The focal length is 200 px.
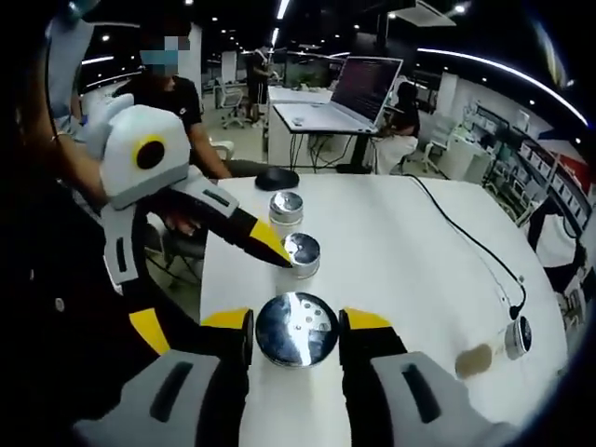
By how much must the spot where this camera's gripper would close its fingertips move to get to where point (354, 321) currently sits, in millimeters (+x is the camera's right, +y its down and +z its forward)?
(20, -3, -37)

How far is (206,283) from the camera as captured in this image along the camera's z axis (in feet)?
0.83

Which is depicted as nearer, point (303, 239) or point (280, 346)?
point (280, 346)

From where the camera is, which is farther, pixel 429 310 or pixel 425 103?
pixel 425 103

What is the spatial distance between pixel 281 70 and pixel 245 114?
4.152ft

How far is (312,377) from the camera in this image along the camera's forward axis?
17.2 centimetres

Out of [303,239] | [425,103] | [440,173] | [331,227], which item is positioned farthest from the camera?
[425,103]

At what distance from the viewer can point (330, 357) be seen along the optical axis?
19.3 cm

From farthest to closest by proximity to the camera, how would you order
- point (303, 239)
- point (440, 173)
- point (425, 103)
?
point (425, 103)
point (440, 173)
point (303, 239)

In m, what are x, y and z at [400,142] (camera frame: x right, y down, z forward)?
(1.070, -0.824, 1.662)

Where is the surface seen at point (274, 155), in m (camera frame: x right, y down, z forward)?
(-0.230, -0.734, 2.018)

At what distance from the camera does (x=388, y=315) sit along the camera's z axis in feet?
0.77

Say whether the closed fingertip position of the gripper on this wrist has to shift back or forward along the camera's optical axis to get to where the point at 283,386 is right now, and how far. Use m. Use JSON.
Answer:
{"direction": "forward", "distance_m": 0.035}

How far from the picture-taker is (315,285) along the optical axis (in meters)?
0.27

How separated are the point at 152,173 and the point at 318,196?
35.5cm

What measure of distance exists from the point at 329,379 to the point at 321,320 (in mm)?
132

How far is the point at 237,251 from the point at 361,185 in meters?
0.35

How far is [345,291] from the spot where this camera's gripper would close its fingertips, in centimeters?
15.4

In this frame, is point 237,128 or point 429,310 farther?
point 237,128

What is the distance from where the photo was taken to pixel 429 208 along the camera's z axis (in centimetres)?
44.4

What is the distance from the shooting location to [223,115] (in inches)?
138.17

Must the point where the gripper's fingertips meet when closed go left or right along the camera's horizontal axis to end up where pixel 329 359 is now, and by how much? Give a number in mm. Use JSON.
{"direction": "right", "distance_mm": 29}

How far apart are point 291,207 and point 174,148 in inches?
6.46

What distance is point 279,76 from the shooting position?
3.21 metres

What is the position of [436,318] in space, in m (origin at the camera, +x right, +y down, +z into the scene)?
(0.222, 0.152, 0.223)

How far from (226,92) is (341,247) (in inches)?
143.95

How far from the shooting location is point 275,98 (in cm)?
160.0
